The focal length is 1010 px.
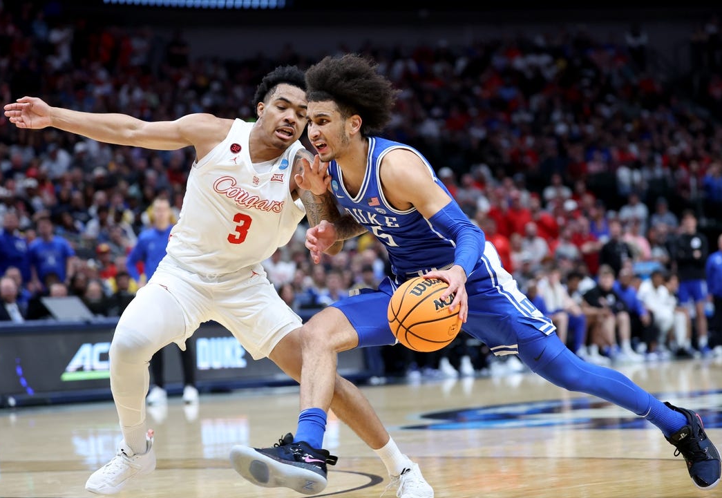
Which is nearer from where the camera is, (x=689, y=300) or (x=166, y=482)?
(x=166, y=482)

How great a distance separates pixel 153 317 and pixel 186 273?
0.36 meters

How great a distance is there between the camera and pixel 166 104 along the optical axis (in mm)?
20945

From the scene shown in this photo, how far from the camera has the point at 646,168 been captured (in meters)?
22.5

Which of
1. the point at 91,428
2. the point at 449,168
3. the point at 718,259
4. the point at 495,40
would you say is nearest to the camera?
the point at 91,428

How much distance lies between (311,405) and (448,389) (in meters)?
7.61

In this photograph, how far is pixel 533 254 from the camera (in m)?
16.7

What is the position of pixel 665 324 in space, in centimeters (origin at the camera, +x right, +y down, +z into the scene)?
(507, 127, 1685)

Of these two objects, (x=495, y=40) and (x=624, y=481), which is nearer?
(x=624, y=481)

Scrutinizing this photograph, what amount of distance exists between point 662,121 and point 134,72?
12961mm

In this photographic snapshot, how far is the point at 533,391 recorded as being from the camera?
437 inches

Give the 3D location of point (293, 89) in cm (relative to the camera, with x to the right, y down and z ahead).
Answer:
(-34, -81, 513)

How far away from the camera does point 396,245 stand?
15.8 ft

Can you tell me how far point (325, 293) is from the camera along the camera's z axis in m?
13.8

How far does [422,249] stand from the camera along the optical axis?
4.79 meters

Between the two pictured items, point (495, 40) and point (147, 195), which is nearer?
point (147, 195)

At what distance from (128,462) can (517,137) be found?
65.7 feet

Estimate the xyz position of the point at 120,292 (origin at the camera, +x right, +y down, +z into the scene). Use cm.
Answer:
(-286, 52, 1204)

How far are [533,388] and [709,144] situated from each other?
1539 cm

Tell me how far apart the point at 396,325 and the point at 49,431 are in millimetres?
5132

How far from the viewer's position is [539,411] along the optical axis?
875 cm

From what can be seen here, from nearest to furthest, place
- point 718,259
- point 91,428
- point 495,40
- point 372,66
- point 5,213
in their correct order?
point 372,66
point 91,428
point 5,213
point 718,259
point 495,40

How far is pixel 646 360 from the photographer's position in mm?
16025
